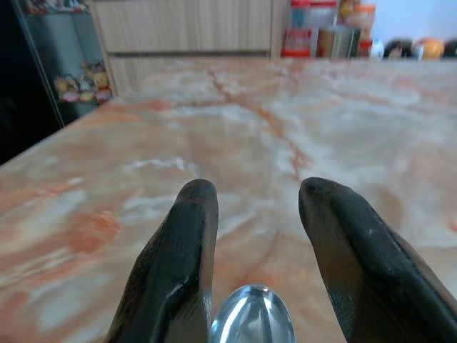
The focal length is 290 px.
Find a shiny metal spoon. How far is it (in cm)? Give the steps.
Pixel: (253, 316)
Endpoints: (218, 313), (288, 313)
Span in the image = 288 - 218 = 70 px
Real span: about 3.4 cm
Depth = focal length * real span / span in the image = 290 * 3.4 / 70 = 14.1 cm
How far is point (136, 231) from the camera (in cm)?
20.7
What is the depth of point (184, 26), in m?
0.813
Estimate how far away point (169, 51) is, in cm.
85.6
